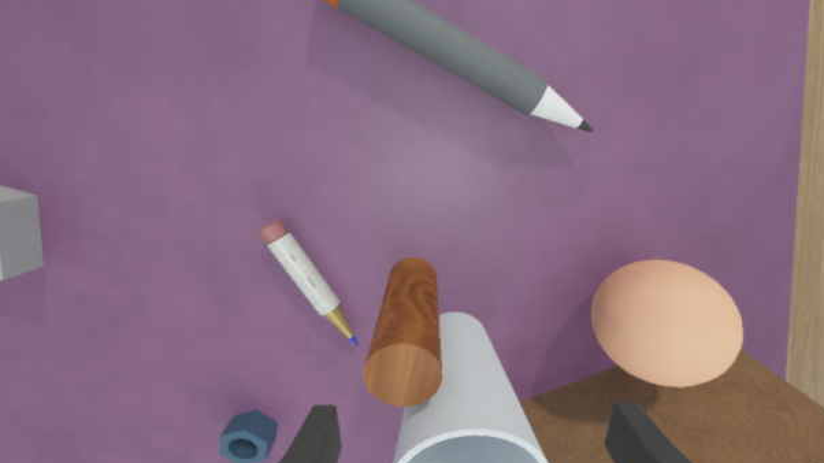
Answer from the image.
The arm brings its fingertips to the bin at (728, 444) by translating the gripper 137 mm right, 55 mm down and 34 mm forward.
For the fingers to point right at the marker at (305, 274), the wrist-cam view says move up.
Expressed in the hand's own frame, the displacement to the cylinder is 24 mm left, 23 mm up and 19 mm forward.
